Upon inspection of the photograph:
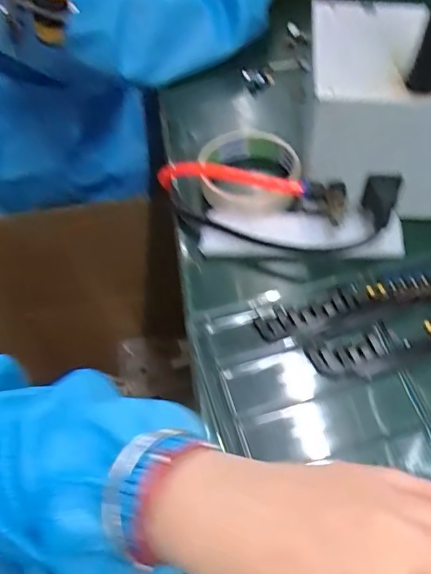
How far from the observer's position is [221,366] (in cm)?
35.0

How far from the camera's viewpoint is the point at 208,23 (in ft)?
1.827

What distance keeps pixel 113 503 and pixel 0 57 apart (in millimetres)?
558

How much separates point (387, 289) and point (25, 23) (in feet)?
0.993

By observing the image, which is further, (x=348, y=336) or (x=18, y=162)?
(x=18, y=162)

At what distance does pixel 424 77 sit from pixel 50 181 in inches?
19.44

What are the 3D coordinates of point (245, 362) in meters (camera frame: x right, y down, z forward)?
(0.023, 0.057, 0.350)

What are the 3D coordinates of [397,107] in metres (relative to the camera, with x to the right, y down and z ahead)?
(0.122, -0.113, 0.343)

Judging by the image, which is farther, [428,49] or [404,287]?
[404,287]

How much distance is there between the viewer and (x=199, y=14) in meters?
0.555

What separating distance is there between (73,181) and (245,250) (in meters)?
0.365

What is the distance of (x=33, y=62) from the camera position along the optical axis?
1.979ft

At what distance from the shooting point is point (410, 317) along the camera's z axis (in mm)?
358

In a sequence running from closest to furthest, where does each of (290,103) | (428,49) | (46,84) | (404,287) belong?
(428,49) < (404,287) < (290,103) < (46,84)

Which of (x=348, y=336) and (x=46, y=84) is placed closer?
(x=348, y=336)

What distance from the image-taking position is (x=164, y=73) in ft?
1.832

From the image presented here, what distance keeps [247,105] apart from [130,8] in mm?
130

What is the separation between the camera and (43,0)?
355mm

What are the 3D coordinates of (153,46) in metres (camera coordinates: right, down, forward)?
(-0.053, -0.222, 0.546)

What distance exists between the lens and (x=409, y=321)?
35.7 centimetres

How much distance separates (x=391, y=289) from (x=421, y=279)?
24 mm

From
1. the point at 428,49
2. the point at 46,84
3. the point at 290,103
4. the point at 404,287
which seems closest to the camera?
the point at 428,49

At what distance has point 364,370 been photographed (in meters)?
0.334
